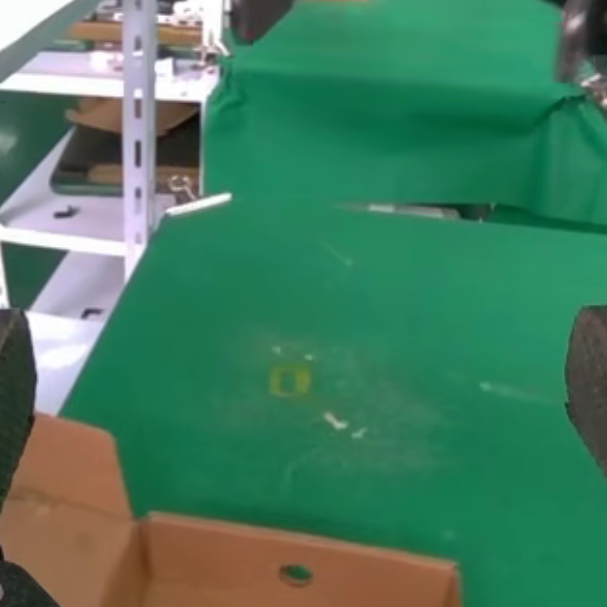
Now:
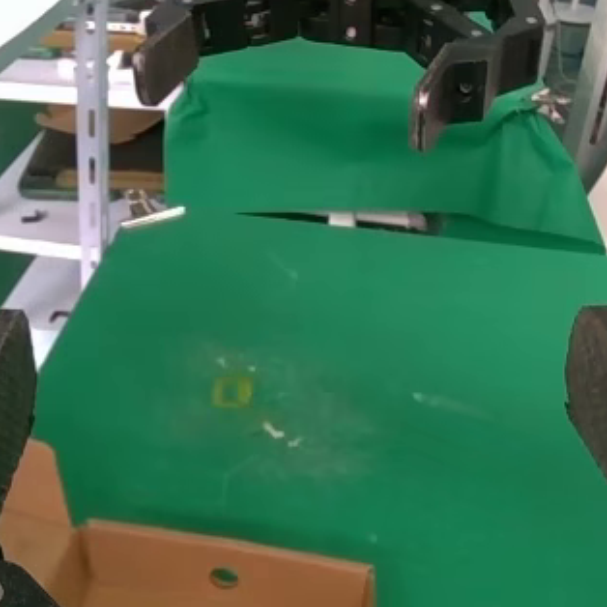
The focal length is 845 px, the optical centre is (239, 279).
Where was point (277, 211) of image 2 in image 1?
[323, 200]
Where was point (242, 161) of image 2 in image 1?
[281, 152]
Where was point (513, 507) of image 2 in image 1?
[596, 502]
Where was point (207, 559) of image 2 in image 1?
[277, 555]
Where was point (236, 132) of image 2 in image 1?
[275, 122]
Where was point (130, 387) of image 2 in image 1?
[183, 376]
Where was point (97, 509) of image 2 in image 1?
[158, 501]
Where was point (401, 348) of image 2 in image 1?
[464, 337]
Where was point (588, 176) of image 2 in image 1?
out of view
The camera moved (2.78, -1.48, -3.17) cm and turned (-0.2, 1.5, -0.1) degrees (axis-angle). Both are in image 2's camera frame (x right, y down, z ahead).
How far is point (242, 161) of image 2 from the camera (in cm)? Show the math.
Match in image 1: (281, 152)
Lens distortion: small
With the camera's turn undone = (281, 152) rotated by (0.2, -1.5, 0.1) degrees = (259, 149)
Disparity in x = 259 - 242 = 17 px
Pixels from centre = 259 - 239 = 20 px
Depth = (focal length · move right - pixels from centre · move ahead) / disparity = (845 · 2.78 - 20 · (-3.17)) / 17 = (2349.1 - (-63.4)) / 17 = 2412.5 / 17 = 141.9 cm
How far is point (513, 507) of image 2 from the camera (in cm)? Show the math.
Match in image 1: (596, 502)
Lens distortion: small
With the camera's turn undone = (596, 502) rotated by (0.2, -1.5, 0.1) degrees = (570, 497)
Disparity in x = 570 - 513 = 57 px
Pixels from centre = 570 - 239 = 331 px
Depth = (focal length · move right - pixels from centre · move ahead) / disparity = (845 · 2.78 - 331 · (-3.17)) / 57 = (2349.1 - (-1049.27)) / 57 = 3398.37 / 57 = 59.6 cm
